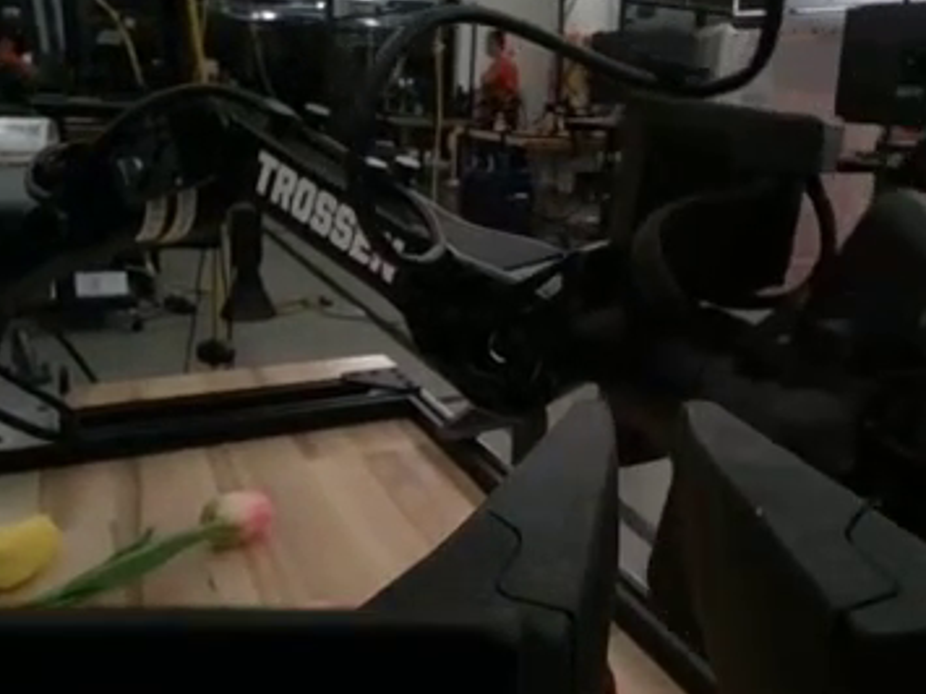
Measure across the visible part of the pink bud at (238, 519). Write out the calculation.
Physical size ≈ 4.4 cm
Endpoints: (202, 519), (272, 519)
Size in the image = 272 - 202 = 70 px
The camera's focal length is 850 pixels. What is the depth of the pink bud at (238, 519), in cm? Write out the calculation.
Depth = focal length × physical size / size in the image = 850 × 4.4 / 70 = 53.4 cm
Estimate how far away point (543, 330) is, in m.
0.313
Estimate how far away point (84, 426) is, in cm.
67.1
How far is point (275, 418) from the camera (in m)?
0.723
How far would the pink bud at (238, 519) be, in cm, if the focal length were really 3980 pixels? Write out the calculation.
Depth = focal length × physical size / size in the image = 3980 × 4.4 / 70 = 250.2 cm
